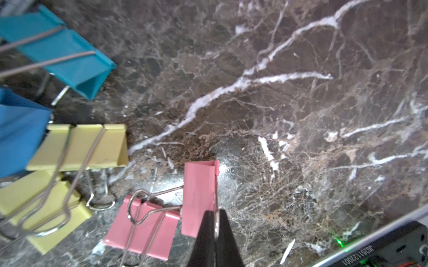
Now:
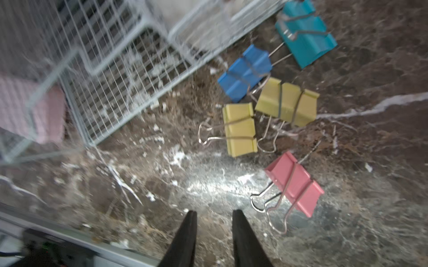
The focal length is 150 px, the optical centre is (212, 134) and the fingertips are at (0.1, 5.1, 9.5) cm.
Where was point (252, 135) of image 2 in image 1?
[77, 199]
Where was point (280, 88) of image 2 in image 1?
[68, 136]
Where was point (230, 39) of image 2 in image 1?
out of view
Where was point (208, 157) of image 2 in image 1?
[36, 251]
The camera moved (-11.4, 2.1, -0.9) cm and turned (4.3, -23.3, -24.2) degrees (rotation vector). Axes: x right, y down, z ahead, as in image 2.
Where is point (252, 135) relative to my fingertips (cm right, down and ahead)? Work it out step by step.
Same point in image 1: (77, 199)
Lens distortion: small
With the camera's turn undone = (77, 199) rotated by (-4.3, 23.3, 24.2) degrees = (146, 158)
Disparity in x = 146 - 252 = -106 px
Pixels from centre = 146 - 212 = -66 px
Depth = (focal length × move right - pixels from centre × move ahead) / disparity = (150 × (-11.4) - (-66) × (-0.9)) / (-106) = (-1710 - 59.4) / (-106) = -1769.4 / (-106) = 16.7 cm
Right of the camera = (x - centre x) × depth / focal length = (252 - 212) × 16.7 / 150 = 4.5 cm
Down from the camera = (y - centre y) × depth / focal length = (135 - 134) × 16.7 / 150 = 0.1 cm
Offset = (right, down, depth) - fingertips = (4.5, 0.1, 16.7) - (0.1, 5.1, 9.5) = (4.4, -5.0, 7.2) cm
Between the fingers? no
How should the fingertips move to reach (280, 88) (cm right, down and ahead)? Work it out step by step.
Same point in image 1: (68, 136)
Lens distortion: small
With the camera's turn undone = (68, 136) rotated by (-4.3, 23.3, 24.2) degrees = (162, 111)
Disparity in x = 162 - 280 = -118 px
Pixels from centre = 162 - 212 = -50 px
Depth = (focal length × move right - pixels from centre × move ahead) / disparity = (150 × (-11.4) - (-50) × (-0.9)) / (-118) = (-1710 - 45) / (-118) = -1755 / (-118) = 14.9 cm
Right of the camera ≈ 6.7 cm
Down from the camera ≈ -4.3 cm
Offset = (right, down, depth) - fingertips = (6.7, -4.3, 14.9) - (0.1, 5.1, 9.5) = (6.6, -9.4, 5.4) cm
Between the fingers? no
